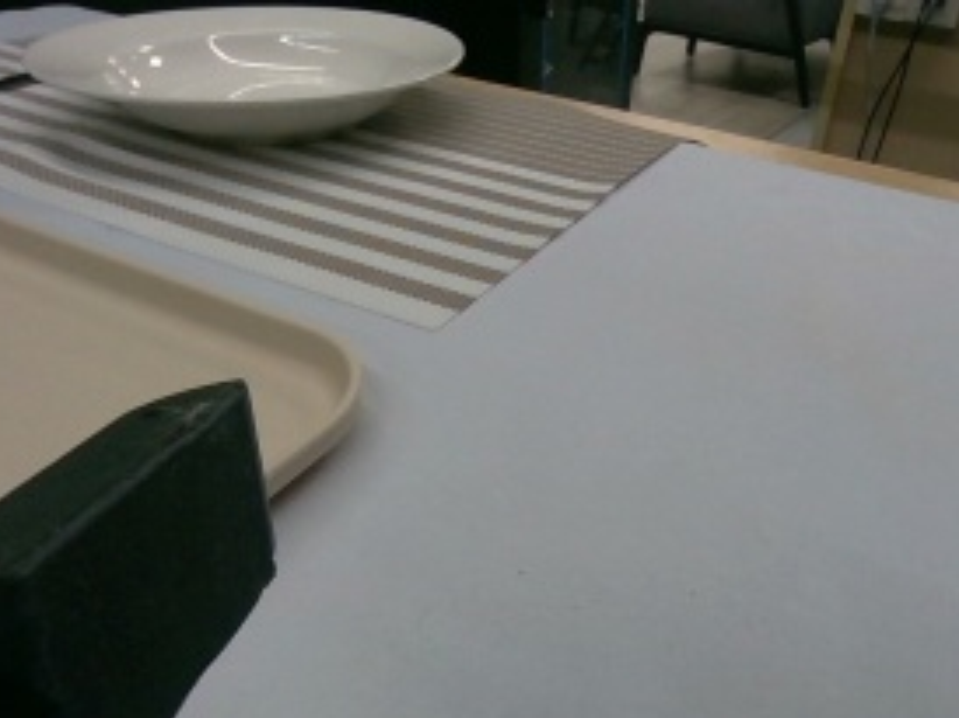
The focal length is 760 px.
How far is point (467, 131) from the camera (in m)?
0.413
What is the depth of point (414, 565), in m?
0.175
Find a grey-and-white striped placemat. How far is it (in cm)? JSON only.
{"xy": [393, 215], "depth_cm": 32.3}
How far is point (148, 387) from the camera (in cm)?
21.6
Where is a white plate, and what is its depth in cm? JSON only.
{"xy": [264, 75], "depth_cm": 45.1}
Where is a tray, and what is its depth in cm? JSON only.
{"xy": [19, 334], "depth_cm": 23.3}
